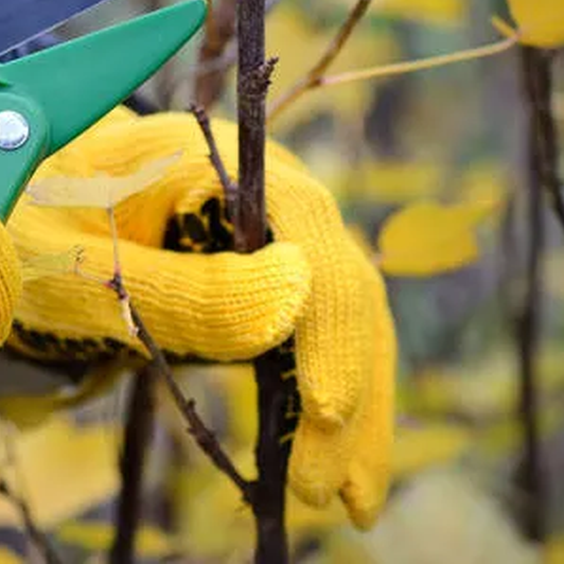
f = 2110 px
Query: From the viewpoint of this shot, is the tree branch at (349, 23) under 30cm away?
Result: No
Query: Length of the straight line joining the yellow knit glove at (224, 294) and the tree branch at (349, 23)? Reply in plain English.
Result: The 3D distance between the yellow knit glove at (224, 294) and the tree branch at (349, 23) comes to 8.1cm.
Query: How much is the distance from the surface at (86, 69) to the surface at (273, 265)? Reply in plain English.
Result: Going straight from the surface at (86, 69) to the surface at (273, 265) covers 6.5cm.
